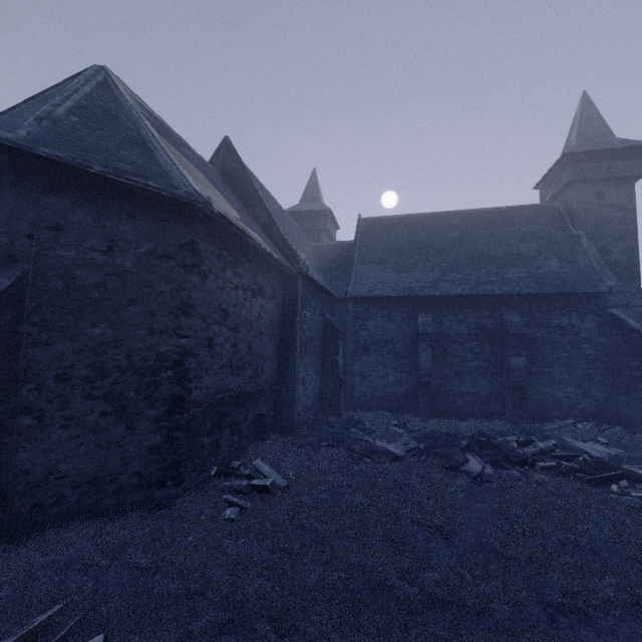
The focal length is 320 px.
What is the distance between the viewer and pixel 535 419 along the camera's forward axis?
16.2 metres

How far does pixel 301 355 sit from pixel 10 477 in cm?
943

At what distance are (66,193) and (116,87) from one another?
4636 millimetres

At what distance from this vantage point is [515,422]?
50.5ft

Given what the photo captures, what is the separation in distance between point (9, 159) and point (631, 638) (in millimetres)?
12555

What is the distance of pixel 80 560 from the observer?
216 inches

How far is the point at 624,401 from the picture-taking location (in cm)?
1487

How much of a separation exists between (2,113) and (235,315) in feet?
23.8

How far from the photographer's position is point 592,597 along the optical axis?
480cm

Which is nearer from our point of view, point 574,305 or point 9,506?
point 9,506

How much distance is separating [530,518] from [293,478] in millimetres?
5311

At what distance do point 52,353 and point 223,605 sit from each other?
5325 mm

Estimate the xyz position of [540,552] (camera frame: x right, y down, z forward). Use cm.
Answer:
(371, 391, 543)

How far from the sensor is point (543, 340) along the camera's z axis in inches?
648

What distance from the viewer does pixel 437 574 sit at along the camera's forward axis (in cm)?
487

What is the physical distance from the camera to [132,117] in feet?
27.6

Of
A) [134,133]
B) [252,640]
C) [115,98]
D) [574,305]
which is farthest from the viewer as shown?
[574,305]

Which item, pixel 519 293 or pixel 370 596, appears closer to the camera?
pixel 370 596

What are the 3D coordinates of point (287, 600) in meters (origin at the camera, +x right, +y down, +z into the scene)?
(-0.46, 3.79, 4.36)

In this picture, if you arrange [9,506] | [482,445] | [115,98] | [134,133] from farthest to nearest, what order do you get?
[482,445] → [115,98] → [134,133] → [9,506]

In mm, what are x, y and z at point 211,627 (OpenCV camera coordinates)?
(-1383, 3860, 4043)

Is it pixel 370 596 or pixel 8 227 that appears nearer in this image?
pixel 370 596

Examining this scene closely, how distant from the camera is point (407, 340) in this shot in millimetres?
18156
